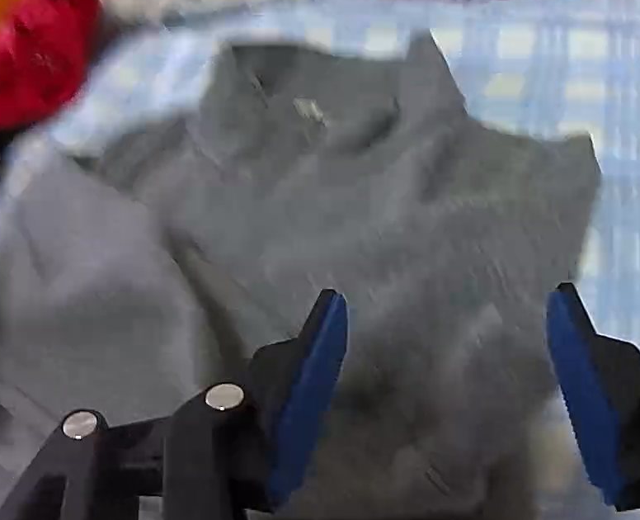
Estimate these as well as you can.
What's the z-distance of the sweater at (327, 197) from the camera, in centimeters?
=> 29.1 centimeters
What's the z-distance of the spot at (501, 56) from the camera, in centimeters?
=> 34.3 centimeters
What's the z-distance of the spot at (518, 224) from the camera, in centimeters?
=> 21.4 centimeters
What's the z-distance of the spot at (31, 151) from the camera, in centimeters?
=> 51.1 centimeters
